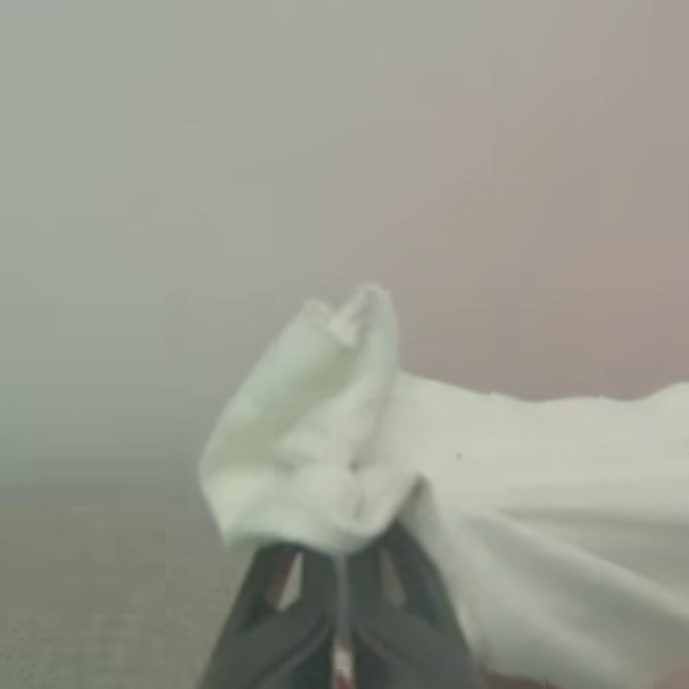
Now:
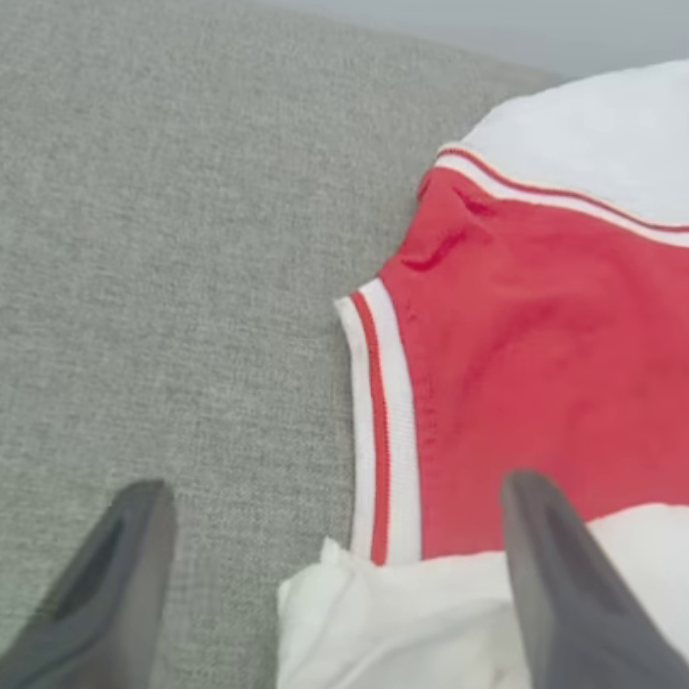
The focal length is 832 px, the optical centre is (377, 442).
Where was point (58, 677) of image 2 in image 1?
on the gripper
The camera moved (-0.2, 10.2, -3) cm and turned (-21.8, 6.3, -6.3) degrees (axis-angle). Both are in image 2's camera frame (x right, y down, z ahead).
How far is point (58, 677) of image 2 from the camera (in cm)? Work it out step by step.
Same point in image 1: it moves with the camera, so can't triangulate
Depth: about 7.4 cm
